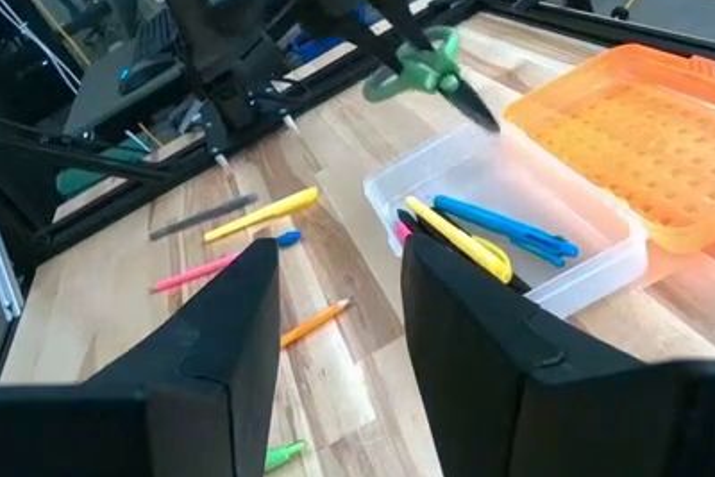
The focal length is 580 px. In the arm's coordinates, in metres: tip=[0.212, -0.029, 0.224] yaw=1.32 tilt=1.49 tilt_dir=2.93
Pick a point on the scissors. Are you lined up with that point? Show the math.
Scissors: pixel (424, 72)
Where the gripper would land if it went straight down: below the image
Error right in the image ≈ 0.048 m
Error up in the image ≈ 0.280 m
Image right, in the arm's axes = (cos(yaw), sin(yaw)) = (cos(1.32), sin(1.32)) = (0.248, 0.969)
Image up, in the arm's axes = (-sin(yaw), cos(yaw)) = (-0.969, 0.248)
Move = error right · image right + error up · image up = 0.048 · (0.248, 0.969) + 0.280 · (-0.969, 0.248) = (-0.259, 0.116) m
Goal = tip + move = (0.212, -0.029) + (-0.259, 0.116) = (-0.047, 0.087) m
Length of the move = √((-0.259)² + 0.116²) = 0.284 m
Lined up (within 0.02 m)? 0.284 ≥ 0.02, so no
